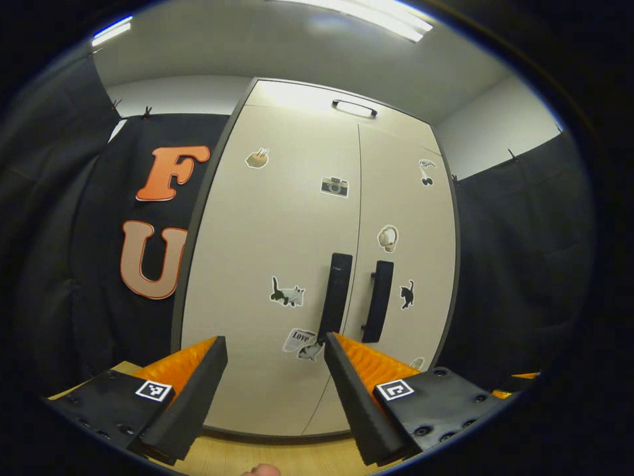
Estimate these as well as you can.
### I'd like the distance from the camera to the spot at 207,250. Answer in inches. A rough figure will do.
Approximately 11 inches.

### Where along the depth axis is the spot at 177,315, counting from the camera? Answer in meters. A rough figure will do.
Approximately 0.25 meters.

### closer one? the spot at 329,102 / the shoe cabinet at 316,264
The shoe cabinet at 316,264 is nearer the lens.

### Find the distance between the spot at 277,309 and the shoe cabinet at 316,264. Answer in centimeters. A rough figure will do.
Looks like 9 centimeters.

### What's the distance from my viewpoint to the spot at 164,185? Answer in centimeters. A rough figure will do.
66 centimeters from the camera.

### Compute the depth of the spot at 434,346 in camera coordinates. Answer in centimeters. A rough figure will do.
Roughly 34 centimeters.

